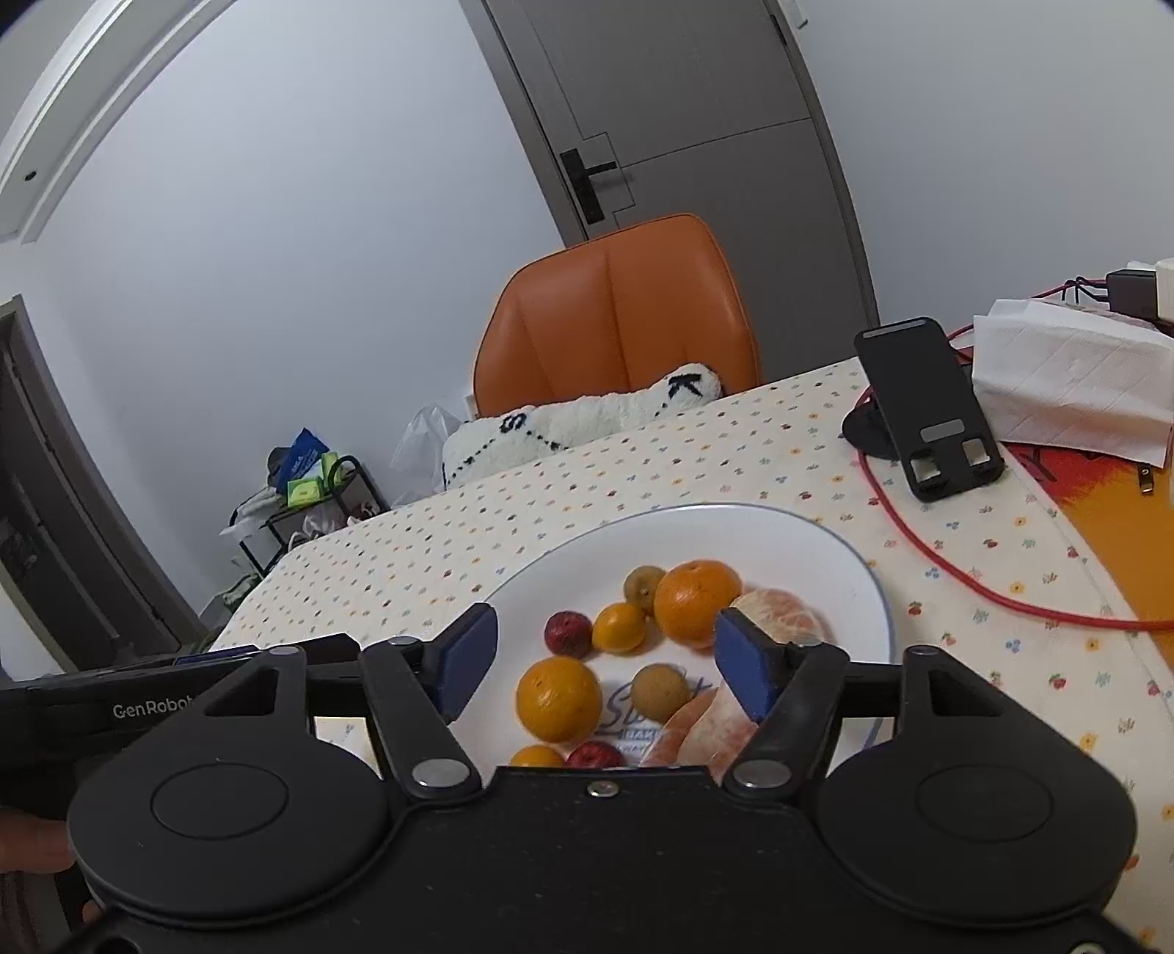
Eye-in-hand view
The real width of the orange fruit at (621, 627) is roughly 2.6 cm.
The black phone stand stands 6.8 cm high.
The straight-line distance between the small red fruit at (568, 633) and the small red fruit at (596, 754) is 7.9 cm.
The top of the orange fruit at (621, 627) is 2.5 cm above the table.
